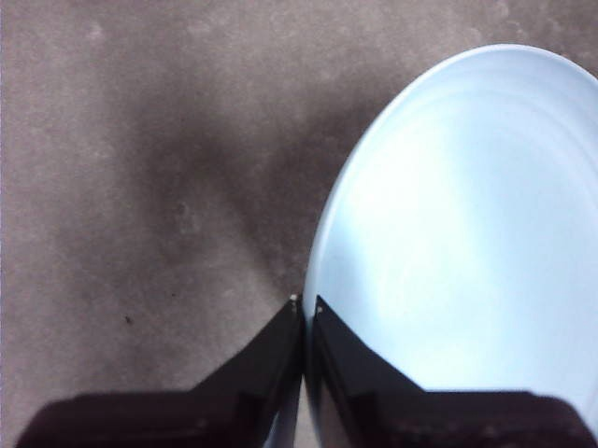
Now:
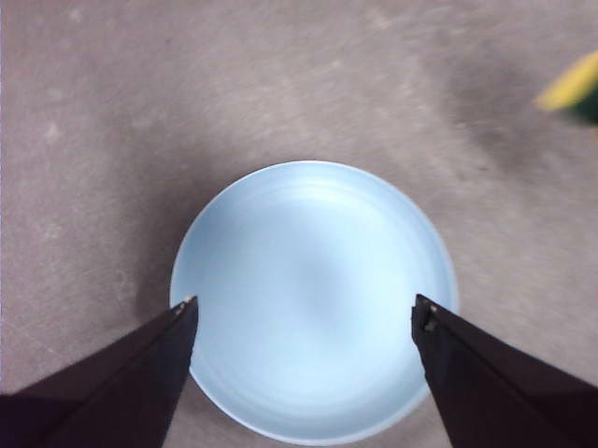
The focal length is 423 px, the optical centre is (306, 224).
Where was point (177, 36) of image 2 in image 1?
out of view
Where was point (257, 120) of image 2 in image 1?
[332, 33]
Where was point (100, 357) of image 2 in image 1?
on the gripper
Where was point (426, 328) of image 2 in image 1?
on the gripper
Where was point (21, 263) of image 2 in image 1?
[70, 186]
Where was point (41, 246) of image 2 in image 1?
[91, 168]
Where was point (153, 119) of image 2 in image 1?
[213, 24]
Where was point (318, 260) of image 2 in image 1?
hidden
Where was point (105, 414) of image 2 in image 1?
on the gripper
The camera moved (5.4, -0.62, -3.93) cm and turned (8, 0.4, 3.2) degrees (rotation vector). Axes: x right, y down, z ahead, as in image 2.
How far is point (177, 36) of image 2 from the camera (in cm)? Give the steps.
Same point in image 1: out of view, so can't triangulate
Depth by eye ≈ 40.1 cm
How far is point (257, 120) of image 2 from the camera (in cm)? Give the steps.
Same point in image 1: (332, 33)
Lens distortion: small
With the camera's turn undone = (332, 33) rotated by (-8, -0.4, -3.2) degrees = (319, 99)
Disparity in x = 319 − 257 = 62 px
Pixels from centre = 319 − 306 = 13 px
Depth = (focal length × move right − pixels from centre × move ahead) ÷ disparity = (423 × 5.4 − 13 × (-3.93)) ÷ 62 = (2284.2 − (-51.09)) ÷ 62 = 2335.29 ÷ 62 = 37.7 cm
